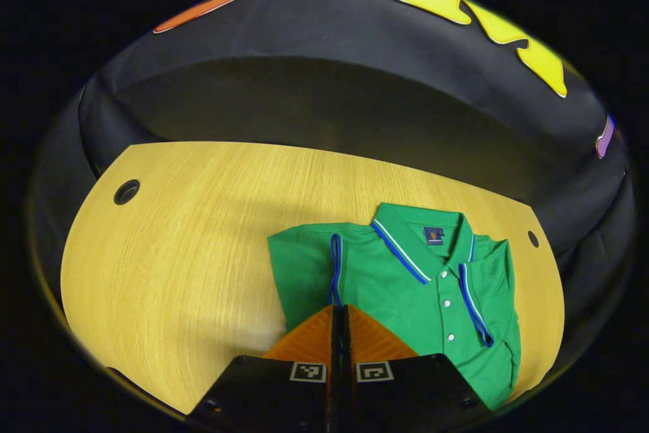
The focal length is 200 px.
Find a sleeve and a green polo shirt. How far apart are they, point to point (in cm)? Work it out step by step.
Sleeve: at (303, 265), depth ≈ 20.0 cm
Green polo shirt: at (408, 267), depth ≈ 22.0 cm
Difference across the image ≈ 11.5 cm
Depth difference = 22.0 - 20.0 = 2.0 cm
Total distance = √(difference across the image² + depth difference²) = √(11.5² + 2.0²) = 11.7 cm
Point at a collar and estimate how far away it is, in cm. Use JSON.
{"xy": [393, 217], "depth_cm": 24.9}
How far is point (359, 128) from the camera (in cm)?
26.3
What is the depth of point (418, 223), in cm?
25.6
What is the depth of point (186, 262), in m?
0.165
